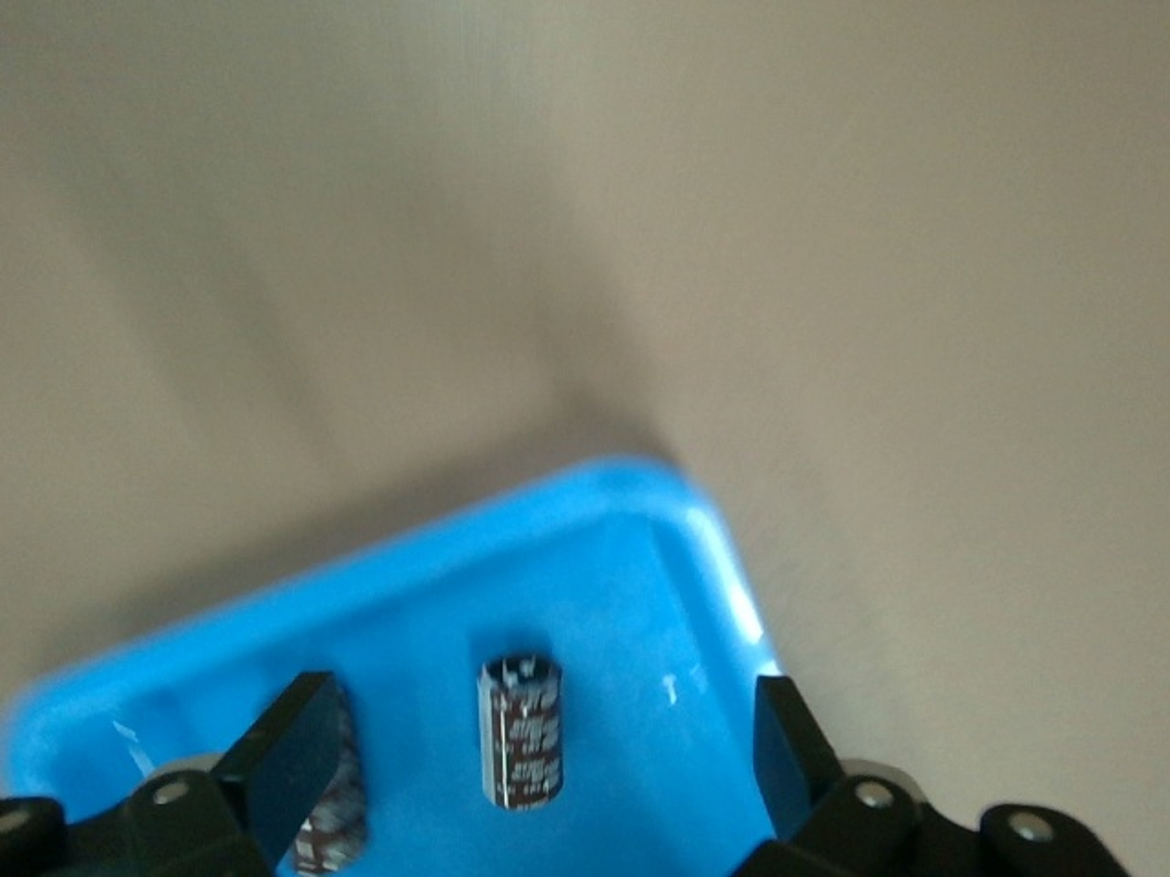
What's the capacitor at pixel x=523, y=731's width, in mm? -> 29 mm.
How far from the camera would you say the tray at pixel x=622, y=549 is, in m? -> 0.261 m.
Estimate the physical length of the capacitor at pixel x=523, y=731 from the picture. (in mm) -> 55 mm.
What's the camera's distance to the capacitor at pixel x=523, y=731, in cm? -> 24.7 cm.
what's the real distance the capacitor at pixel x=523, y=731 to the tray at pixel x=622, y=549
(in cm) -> 7.3 cm.
